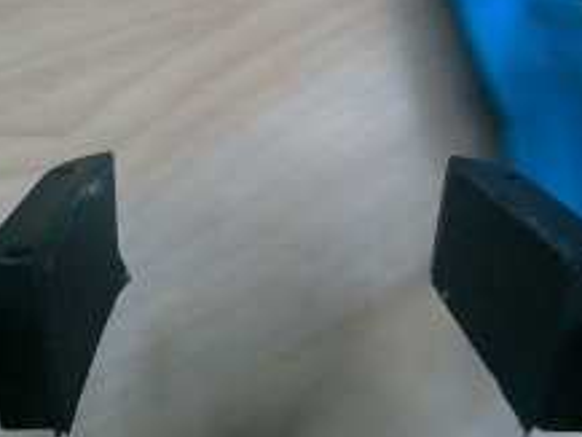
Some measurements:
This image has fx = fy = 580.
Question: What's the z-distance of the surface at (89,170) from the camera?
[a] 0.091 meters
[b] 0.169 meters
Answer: [a]

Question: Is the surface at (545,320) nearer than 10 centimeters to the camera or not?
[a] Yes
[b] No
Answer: [a]

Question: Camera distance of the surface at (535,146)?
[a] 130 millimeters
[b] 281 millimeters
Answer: [a]

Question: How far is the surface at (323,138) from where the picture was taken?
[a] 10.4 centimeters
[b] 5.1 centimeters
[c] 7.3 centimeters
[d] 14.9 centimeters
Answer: [d]

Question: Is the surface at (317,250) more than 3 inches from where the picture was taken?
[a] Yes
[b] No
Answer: [a]

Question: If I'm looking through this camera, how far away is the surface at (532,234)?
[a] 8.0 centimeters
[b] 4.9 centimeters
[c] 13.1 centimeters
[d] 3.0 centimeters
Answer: [a]

